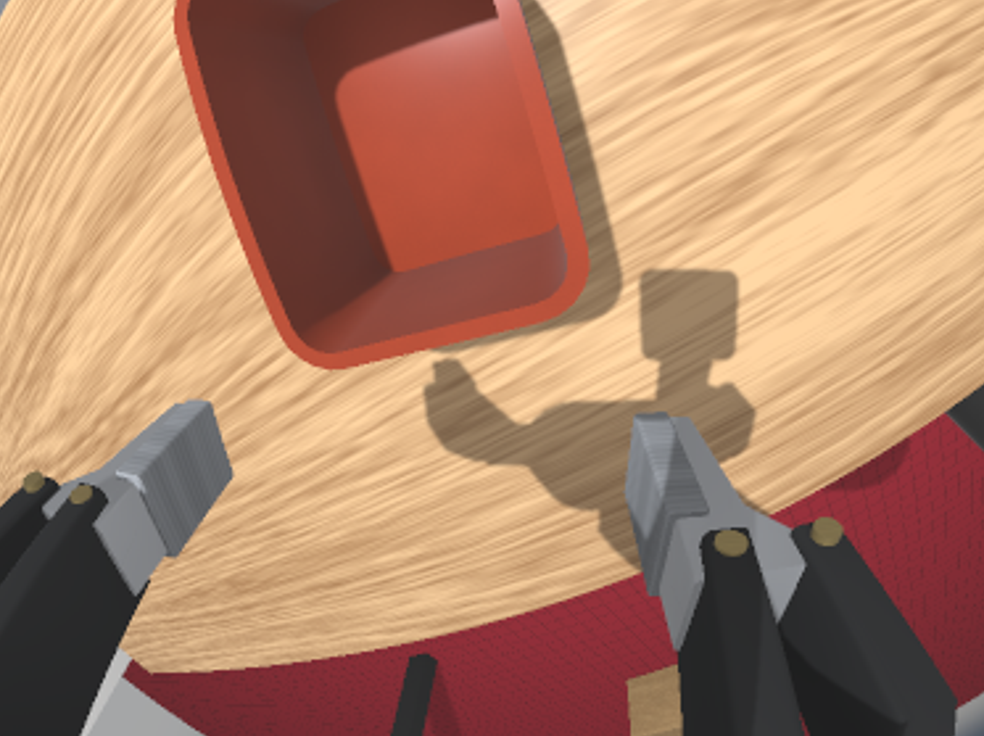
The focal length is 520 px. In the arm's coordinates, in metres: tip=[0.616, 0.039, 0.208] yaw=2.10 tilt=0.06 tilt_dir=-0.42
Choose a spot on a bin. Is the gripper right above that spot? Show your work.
Bin: pixel (383, 120)
Where the gripper would land: (488, 261)
Gap right in the image ≈ -0.041 m
Gap up in the image ≈ 0.060 m
Image right, in the arm's axes = (cos(yaw), sin(yaw)) = (cos(2.10), sin(2.10)) = (-0.505, 0.863)
Image up, in the arm's axes = (-sin(yaw), cos(yaw)) = (-0.863, -0.505)
Move = gap right × image right + gap up × image up = -0.041 × (-0.505, 0.863) + 0.060 × (-0.863, -0.505) = (-0.031, -0.066) m
Target = tip + move = (0.616, 0.039) + (-0.031, -0.066) = (0.585, -0.027) m
Length of the move = √((-0.031)² + (-0.066)²) = 0.073 m
Lined up (within 0.02 m)? 0.073 ≥ 0.02, so no
